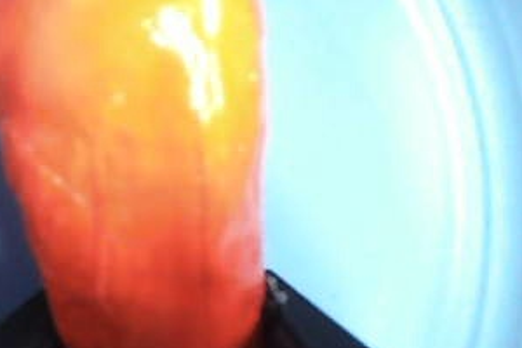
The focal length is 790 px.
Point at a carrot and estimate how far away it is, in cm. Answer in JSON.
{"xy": [129, 155], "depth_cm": 9.3}
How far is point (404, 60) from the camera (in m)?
0.186
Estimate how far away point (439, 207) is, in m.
0.191
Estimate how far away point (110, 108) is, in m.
0.091
